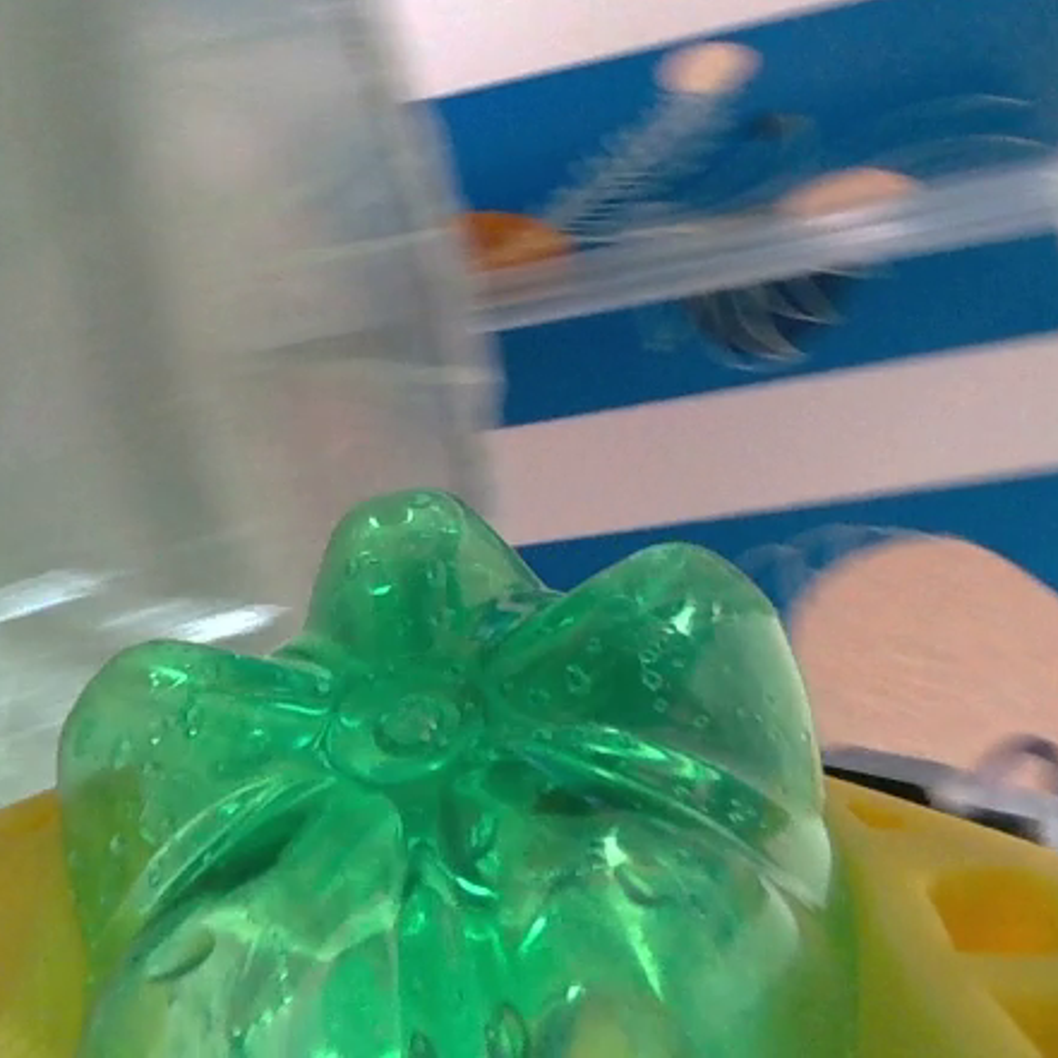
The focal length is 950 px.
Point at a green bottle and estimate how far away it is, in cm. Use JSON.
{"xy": [502, 816], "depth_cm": 7.3}
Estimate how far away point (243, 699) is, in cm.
8.1
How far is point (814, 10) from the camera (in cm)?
59.2
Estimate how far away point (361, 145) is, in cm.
33.7
